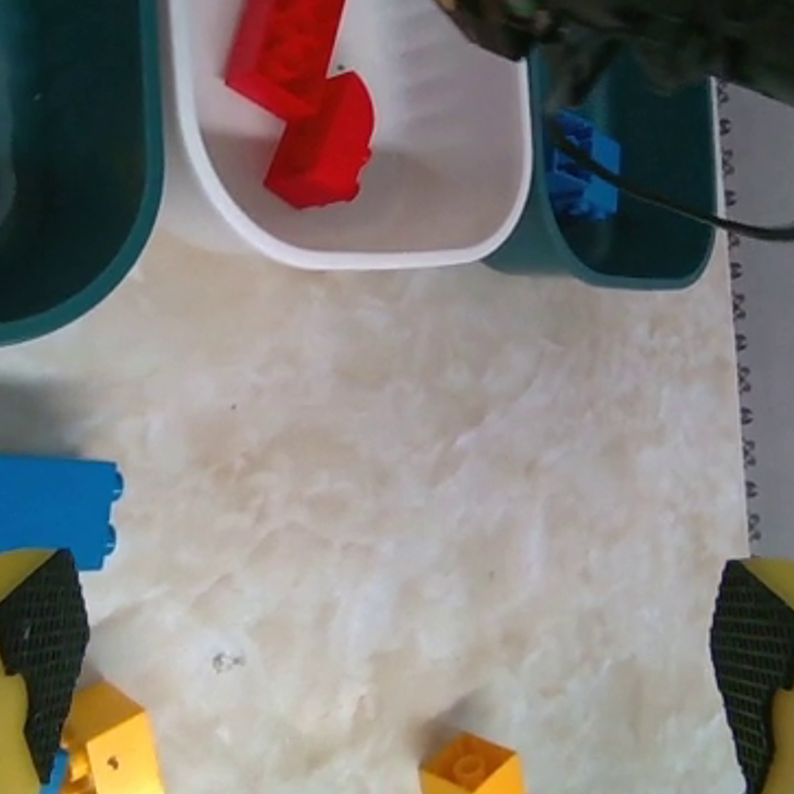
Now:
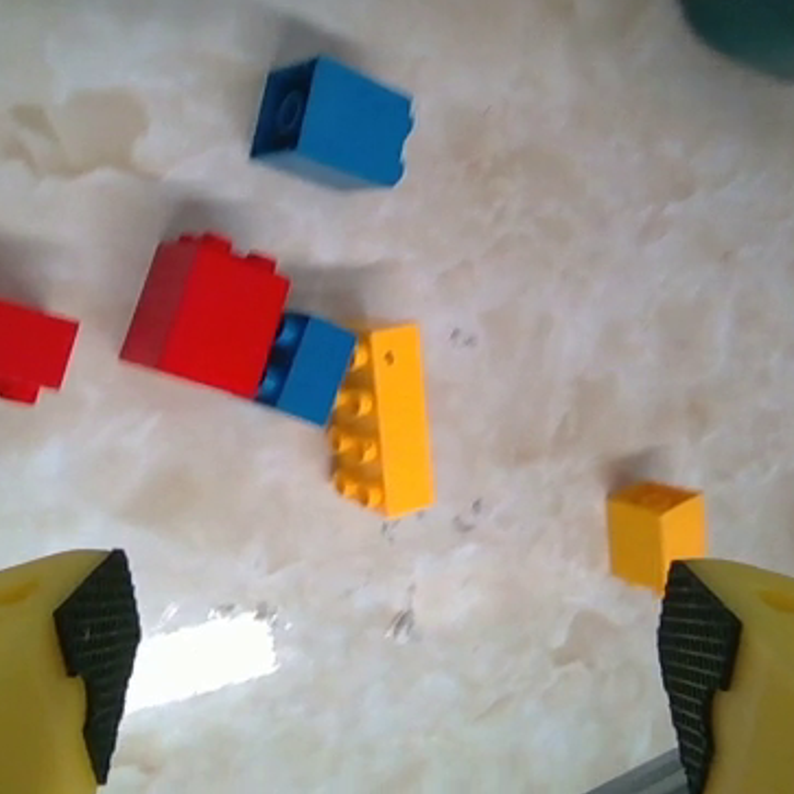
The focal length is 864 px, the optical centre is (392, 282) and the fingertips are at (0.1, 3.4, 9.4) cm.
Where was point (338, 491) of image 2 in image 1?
out of view
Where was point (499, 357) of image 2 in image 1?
[275, 664]
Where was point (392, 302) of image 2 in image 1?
[133, 653]
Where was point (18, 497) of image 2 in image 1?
out of view
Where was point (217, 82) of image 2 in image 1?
out of view
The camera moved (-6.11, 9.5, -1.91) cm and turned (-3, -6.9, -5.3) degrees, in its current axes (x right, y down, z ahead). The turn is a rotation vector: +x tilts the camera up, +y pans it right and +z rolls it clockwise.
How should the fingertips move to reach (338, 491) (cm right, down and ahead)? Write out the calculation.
Same point in image 1: out of view, so can't triangulate
Depth: about 30.2 cm
Right of the camera = (x - centre x) * depth / focal length = (338 - 392) * 30.2 / 864 = -1.9 cm
Down from the camera = (y - centre y) * depth / focal length = (491 - 282) * 30.2 / 864 = 7.3 cm
From the fingertips = (right, down, depth) - fingertips = (-1.9, 7.3, 30.2) - (0.1, 3.4, 9.4) = (-2.0, 3.9, 20.8) cm
Between the fingers? no
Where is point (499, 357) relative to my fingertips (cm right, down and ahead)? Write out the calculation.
Same point in image 1: (275, 664)
Lens distortion: small
With the camera's turn undone = (275, 664) rotated by (3, 6.9, 5.3) degrees = (349, 600)
Disparity in y = 600 - 357 = 243 px
Pixels from centre = 600 - 282 = 318 px
Depth = (focal length * move down - pixels from centre * move ahead) / disparity = (864 * 9.5 - 318 * (-1.91)) / 243 = (8208 - (-607.38)) / 243 = 8815.38 / 243 = 36.3 cm
Right of the camera = (x - centre x) * depth / focal length = (499 - 392) * 36.3 / 864 = 4.5 cm
Down from the camera = (y - centre y) * depth / focal length = (357 - 282) * 36.3 / 864 = 3.2 cm
From the fingertips = (right, down, depth) - fingertips = (4.5, 3.2, 36.3) - (0.1, 3.4, 9.4) = (4.4, -0.2, 26.9) cm
Between the fingers? no
